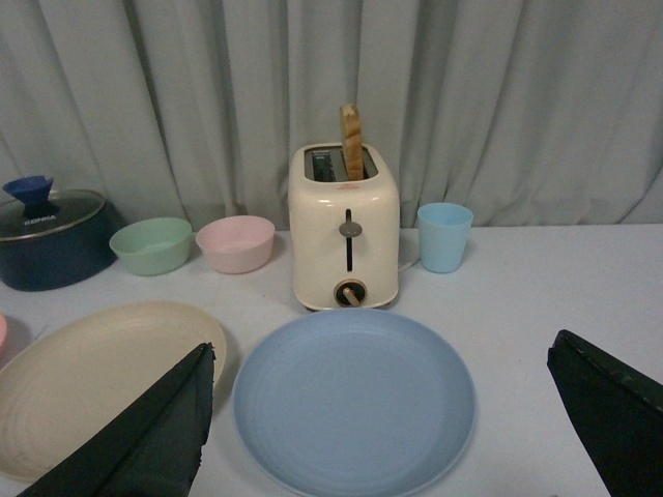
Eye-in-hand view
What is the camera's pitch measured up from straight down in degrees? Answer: 60 deg
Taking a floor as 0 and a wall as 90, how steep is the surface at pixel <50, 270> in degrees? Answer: 85 deg
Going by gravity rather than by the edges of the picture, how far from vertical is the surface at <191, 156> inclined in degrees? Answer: 3 deg
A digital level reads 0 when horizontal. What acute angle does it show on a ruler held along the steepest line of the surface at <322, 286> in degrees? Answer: 87 deg
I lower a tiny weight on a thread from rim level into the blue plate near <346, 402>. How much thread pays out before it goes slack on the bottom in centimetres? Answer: 2 cm
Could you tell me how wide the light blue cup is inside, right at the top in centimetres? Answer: 8 cm
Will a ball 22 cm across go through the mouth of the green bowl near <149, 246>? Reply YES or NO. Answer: NO
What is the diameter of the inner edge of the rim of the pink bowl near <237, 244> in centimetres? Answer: 10 cm
